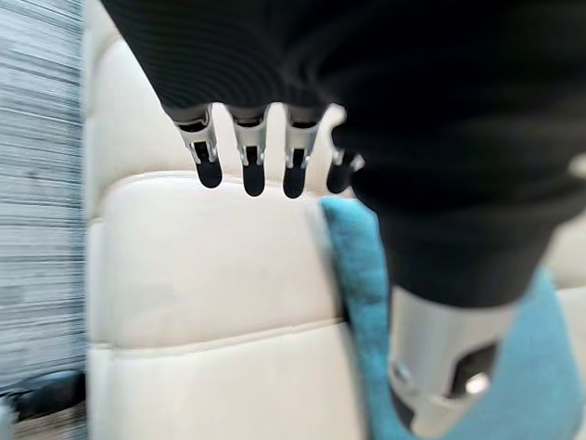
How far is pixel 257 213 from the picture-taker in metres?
0.344

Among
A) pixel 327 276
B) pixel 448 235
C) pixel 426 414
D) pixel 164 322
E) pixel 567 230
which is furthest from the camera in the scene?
pixel 567 230

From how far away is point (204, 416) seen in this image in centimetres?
25.7

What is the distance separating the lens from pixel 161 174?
0.304 metres

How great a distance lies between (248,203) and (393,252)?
0.915ft

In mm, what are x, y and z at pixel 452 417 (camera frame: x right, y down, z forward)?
(46, 57, 80)

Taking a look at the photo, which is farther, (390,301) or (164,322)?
(164,322)

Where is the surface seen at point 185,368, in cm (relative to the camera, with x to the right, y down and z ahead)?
(-10.0, 13.9, 26.5)

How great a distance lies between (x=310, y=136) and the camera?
0.141 metres

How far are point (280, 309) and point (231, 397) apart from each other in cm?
9.9

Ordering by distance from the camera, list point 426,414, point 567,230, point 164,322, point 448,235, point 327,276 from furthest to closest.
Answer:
point 567,230
point 327,276
point 164,322
point 426,414
point 448,235

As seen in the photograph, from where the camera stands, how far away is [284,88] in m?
0.082

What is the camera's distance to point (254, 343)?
298mm

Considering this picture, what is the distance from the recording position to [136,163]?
0.307 m

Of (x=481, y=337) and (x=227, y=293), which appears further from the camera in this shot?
(x=227, y=293)

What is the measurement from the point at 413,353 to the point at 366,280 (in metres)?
0.298

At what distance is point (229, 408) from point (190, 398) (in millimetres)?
38

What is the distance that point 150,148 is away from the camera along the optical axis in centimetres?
31.0

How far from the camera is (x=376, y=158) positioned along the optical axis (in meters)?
0.065

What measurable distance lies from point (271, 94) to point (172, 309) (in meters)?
0.252

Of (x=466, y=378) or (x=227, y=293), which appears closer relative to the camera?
(x=466, y=378)

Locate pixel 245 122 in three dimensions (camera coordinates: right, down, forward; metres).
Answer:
(-0.021, -0.043, 0.130)

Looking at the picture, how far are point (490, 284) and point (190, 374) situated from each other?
0.278 meters
